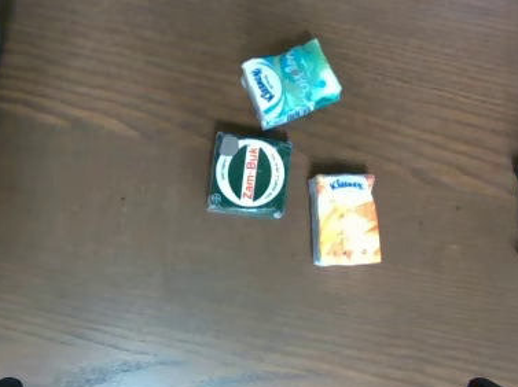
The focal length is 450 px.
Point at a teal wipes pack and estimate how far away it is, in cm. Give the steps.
Pixel: (289, 80)
Endpoints: (251, 98), (328, 65)
Size in the image = √((328 - 251)² + (98 - 65)²) = 84 px
Actual size ≈ 6.9 cm
Distance = focal length · actual size / size in the image = 450 · 6.9 / 84 = 37.0 cm
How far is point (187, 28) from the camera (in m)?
0.388
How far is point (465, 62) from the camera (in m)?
0.411
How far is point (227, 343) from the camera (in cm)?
37.4
